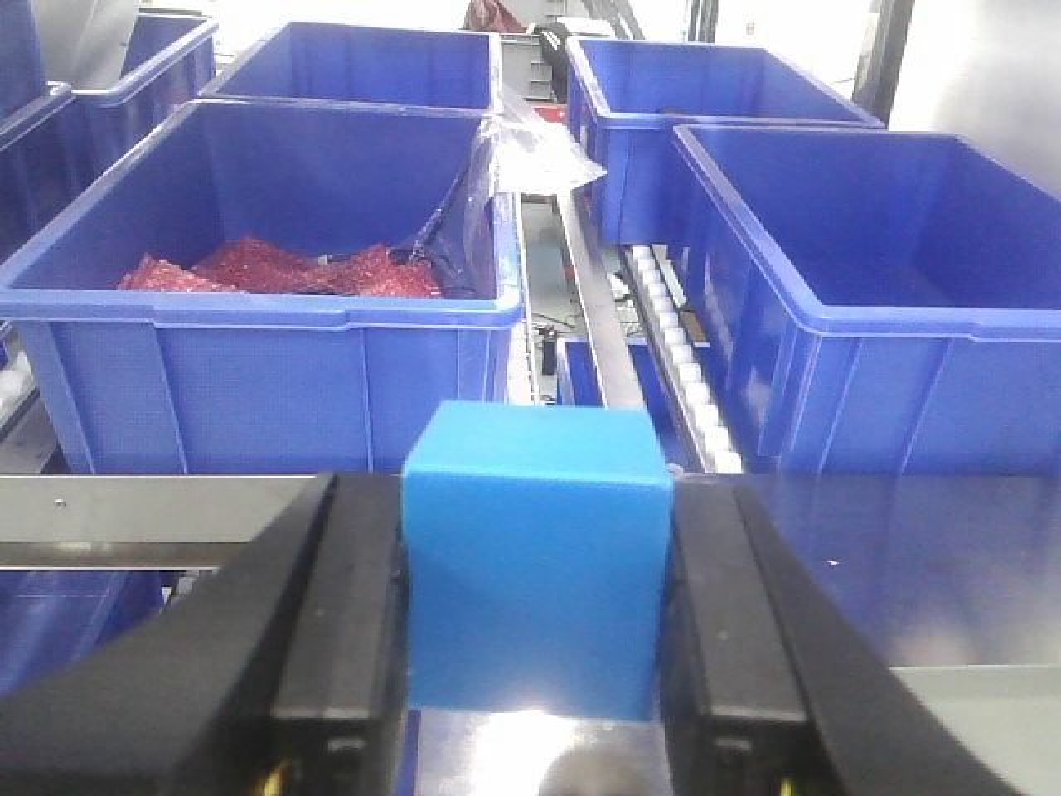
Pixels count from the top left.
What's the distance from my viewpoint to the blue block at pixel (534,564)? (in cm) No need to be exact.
10
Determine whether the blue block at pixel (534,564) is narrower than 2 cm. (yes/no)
no
